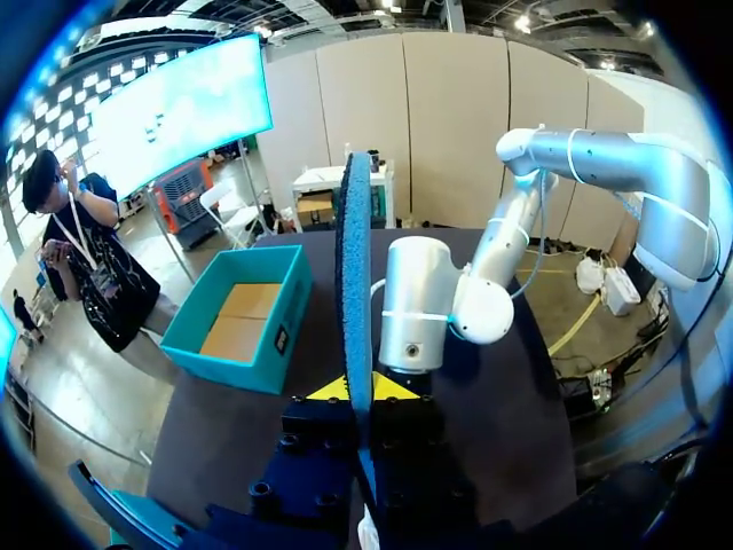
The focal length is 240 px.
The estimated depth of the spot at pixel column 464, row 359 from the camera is 0.50m.
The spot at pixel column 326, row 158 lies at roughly 2.08m from the camera.
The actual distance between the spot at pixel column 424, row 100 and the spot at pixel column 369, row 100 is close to 0.46m.
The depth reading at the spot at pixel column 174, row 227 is 2.19m.
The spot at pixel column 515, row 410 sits 0.38m from the camera.
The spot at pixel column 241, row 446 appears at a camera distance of 0.37m.
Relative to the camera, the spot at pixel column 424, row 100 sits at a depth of 1.46m.
